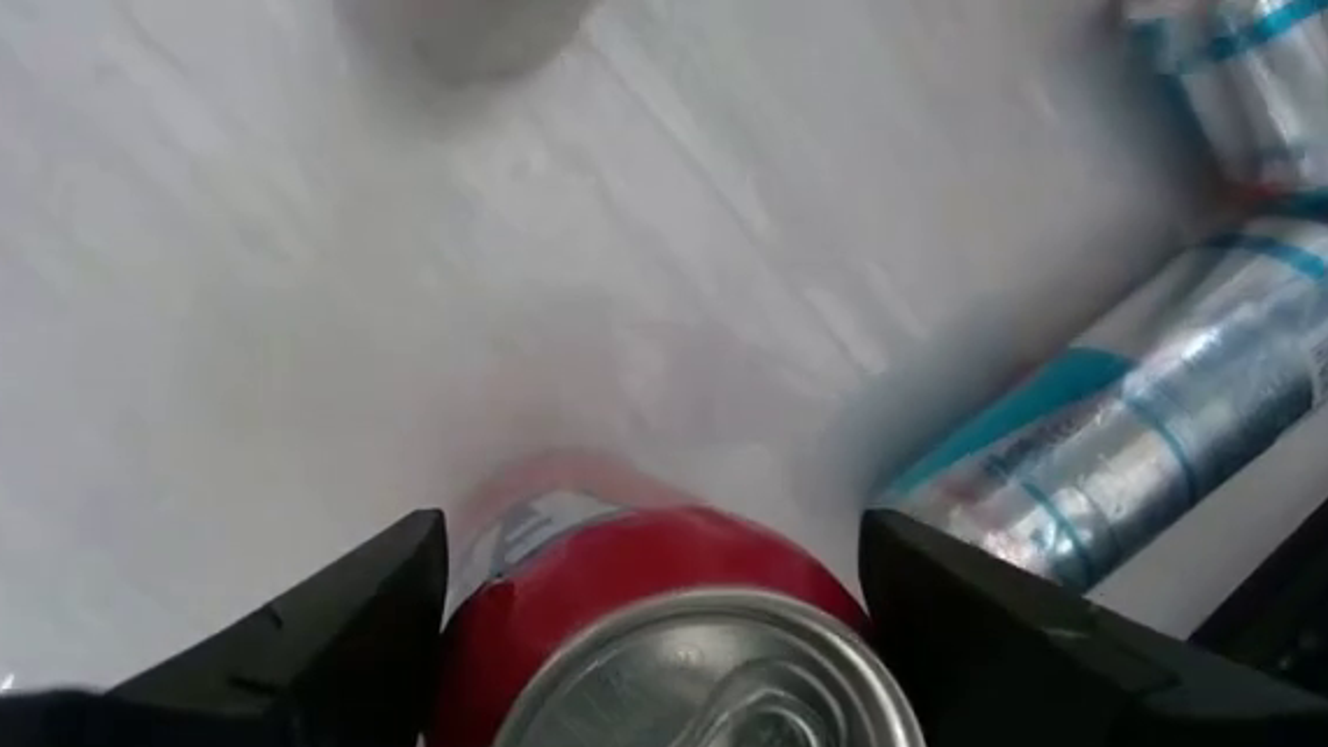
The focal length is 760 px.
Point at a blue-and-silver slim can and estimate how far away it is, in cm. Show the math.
Location: (1087, 461)
Edges: (1087, 335), (1209, 490)
Size in pixels = sqrt((1209 - 1087)^2 + (490 - 335)^2) = 197 px
Physical size: about 5.1 cm
Distance from the camera = focal length * physical size / size in pixels = 760 * 5.1 / 197 = 19.7 cm
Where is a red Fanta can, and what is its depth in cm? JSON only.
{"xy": [673, 706], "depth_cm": 8.8}
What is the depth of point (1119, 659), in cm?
6.7
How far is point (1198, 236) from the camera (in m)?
0.234
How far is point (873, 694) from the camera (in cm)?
9.0
